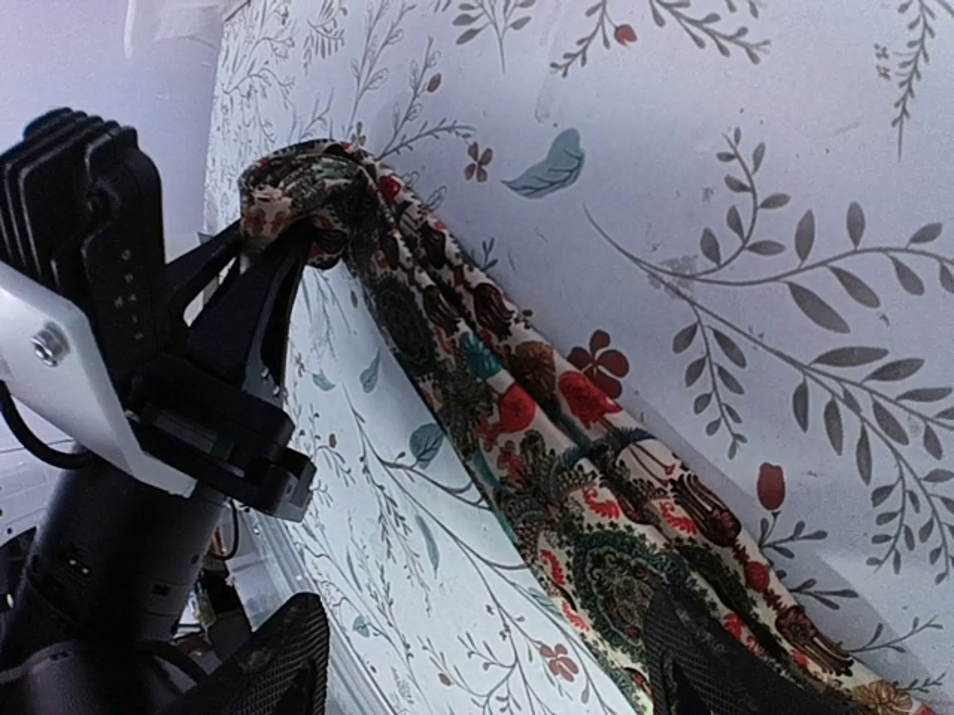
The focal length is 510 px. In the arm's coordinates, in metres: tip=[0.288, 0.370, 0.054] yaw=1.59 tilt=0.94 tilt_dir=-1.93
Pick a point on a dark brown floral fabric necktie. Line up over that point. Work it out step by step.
Dark brown floral fabric necktie: pixel (617, 528)
Going straight down, the gripper lands at: (590, 560)
Gap right in the image: about 0.007 m
Gap up in the image: about 0.011 m
Image right, in the arm's axes = (cos(yaw), sin(yaw)) = (cos(1.59), sin(1.59)) = (-0.019, 1.000)
Image up, in the arm's axes = (-sin(yaw), cos(yaw)) = (-1.000, -0.019)
Move = gap right * image right + gap up * image up = 0.007 * (-0.019, 1.000) + 0.011 * (-1.000, -0.019) = (-0.011, 0.007) m
Target = tip + move = (0.288, 0.370) + (-0.011, 0.007) = (0.277, 0.377) m
Length of the move = sqrt((-0.011)^2 + 0.007^2) = 0.013 m
Lined up already (within 0.02 m)? 0.013 < 0.02, so yes
